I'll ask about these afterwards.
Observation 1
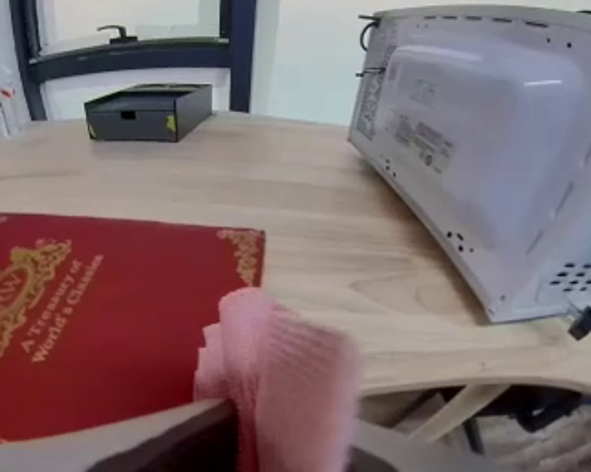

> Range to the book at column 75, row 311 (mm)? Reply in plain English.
124mm.
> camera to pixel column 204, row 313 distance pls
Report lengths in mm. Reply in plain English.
140mm or so.
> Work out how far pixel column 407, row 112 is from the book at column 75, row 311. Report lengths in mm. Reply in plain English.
364mm
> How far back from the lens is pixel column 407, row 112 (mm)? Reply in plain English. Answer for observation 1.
Somewhere near 307mm.
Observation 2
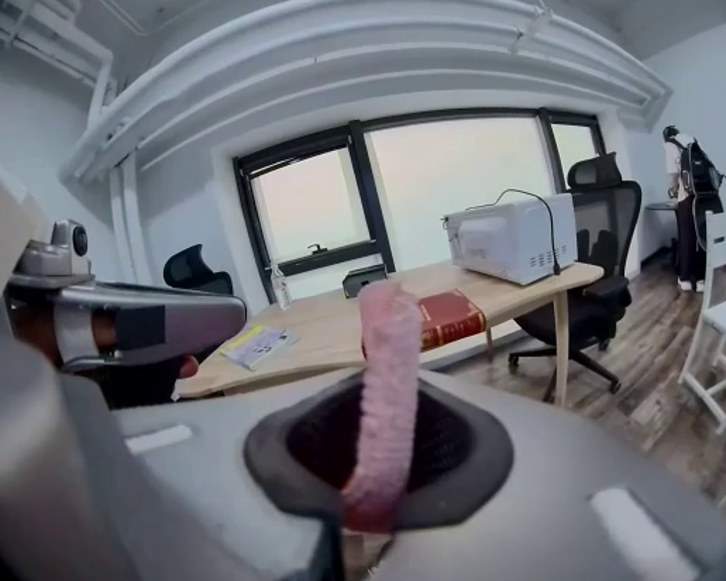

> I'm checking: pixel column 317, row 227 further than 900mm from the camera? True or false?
true
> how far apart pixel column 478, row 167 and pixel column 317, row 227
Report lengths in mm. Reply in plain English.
My estimate is 1361mm.
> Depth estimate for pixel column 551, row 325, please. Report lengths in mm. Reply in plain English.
I'd estimate 726mm.
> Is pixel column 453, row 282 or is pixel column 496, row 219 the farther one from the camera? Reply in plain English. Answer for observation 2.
My answer is pixel column 453, row 282.
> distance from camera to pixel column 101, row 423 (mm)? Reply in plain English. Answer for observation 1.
Roughly 84mm.
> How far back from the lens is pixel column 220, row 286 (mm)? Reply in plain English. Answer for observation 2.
Approximately 975mm.
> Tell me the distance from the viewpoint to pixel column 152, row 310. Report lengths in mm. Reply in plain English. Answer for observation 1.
Roughly 136mm.
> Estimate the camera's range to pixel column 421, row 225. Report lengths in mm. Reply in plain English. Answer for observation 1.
Looks like 359mm.
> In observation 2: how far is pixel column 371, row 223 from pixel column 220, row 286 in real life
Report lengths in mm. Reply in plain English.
Roughly 1007mm in a straight line.
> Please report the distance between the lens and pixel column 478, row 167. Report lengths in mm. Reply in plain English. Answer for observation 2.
Roughly 1365mm.
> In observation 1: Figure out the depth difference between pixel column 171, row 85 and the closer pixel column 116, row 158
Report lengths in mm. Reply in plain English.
About 214mm further away.
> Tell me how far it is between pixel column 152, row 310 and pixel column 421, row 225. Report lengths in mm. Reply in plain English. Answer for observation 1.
It comes to 336mm.
